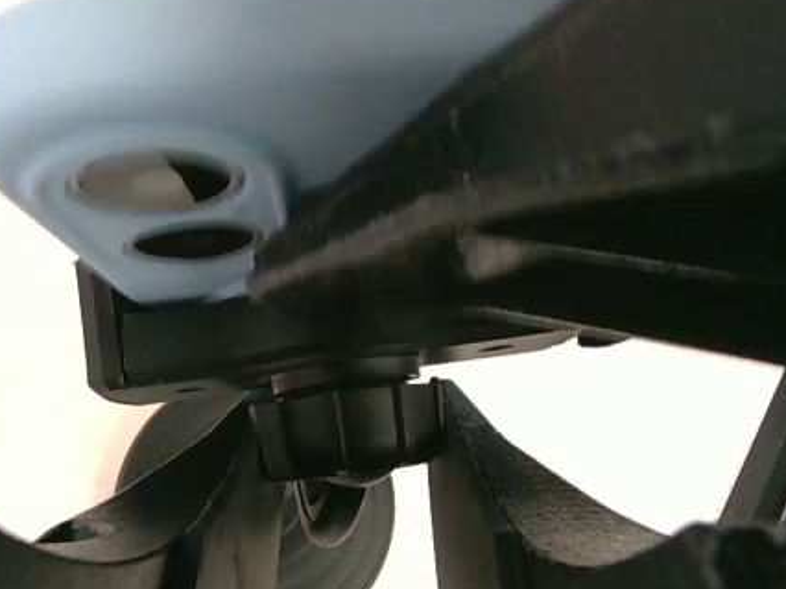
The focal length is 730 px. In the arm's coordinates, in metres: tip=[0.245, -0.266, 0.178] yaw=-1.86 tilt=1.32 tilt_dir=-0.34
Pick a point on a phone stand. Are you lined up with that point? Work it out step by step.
Phone stand: pixel (344, 420)
Spot straight below the gripper: (355, 394)
Gap right in the picture ≈ -0.008 m
Gap up in the picture ≈ -0.014 m
Picture right, in the arm's axes = (cos(yaw), sin(yaw)) = (cos(-1.86), sin(-1.86)) = (-0.285, -0.958)
Picture up, in the arm's axes = (-sin(yaw), cos(yaw)) = (0.958, -0.285)
Move = gap right × picture right + gap up × picture up = -0.008 × (-0.285, -0.958) + (-0.014) × (0.958, -0.285) = (-0.011, 0.012) m
Target = tip + move = (0.245, -0.266) + (-0.011, 0.012) = (0.234, -0.254) m
Distance to move = √((-0.011)² + 0.012²) = 0.016 m
Lined up (within 0.02 m)? 0.016 < 0.02, so yes
